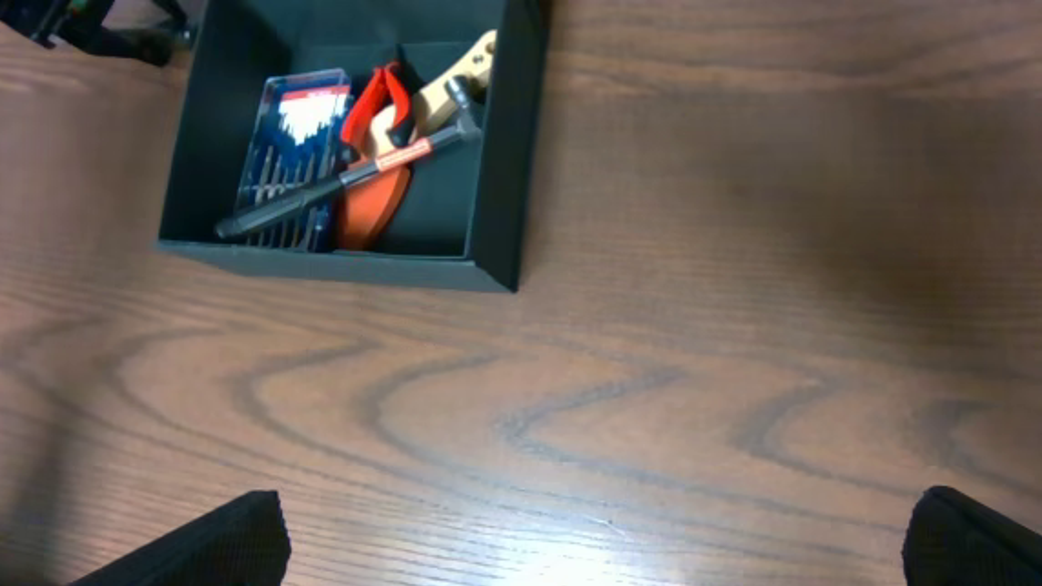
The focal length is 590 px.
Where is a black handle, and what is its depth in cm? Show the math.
Pixel: (266, 215)
Edge pixels: (218, 233), (342, 186)
Size in the image = √((342 − 218)² + (233 − 186)²) = 133 px
Physical size ≈ 7.8 cm
Depth = focal length × physical size / size in the image = 590 × 7.8 / 133 = 34.6 cm
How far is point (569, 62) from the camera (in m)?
0.395
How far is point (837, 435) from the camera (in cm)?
32.3
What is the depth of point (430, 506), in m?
0.358
